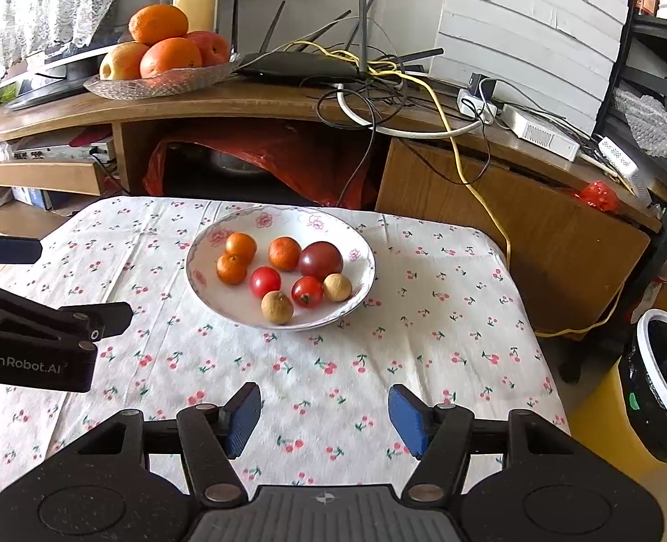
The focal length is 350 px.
Tell me which of the spot at column 89, row 245 and the spot at column 38, row 335 is more distant from the lens.

The spot at column 89, row 245 is the farther one.

Give the pixel coordinates of the dark purple tomato.

column 321, row 258

Where in the image do you see the white flowered bowl, and how far from the camera (in mm)?

column 358, row 257, 354 millimetres

what is distance of the spot at column 117, row 316 to the camera

Approximately 159 millimetres.

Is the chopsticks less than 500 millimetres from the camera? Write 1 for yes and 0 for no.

The camera can't see the chopsticks from here.

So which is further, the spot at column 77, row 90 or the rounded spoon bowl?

I can't see the rounded spoon bowl here.

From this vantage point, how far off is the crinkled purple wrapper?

The camera can't see the crinkled purple wrapper from here.

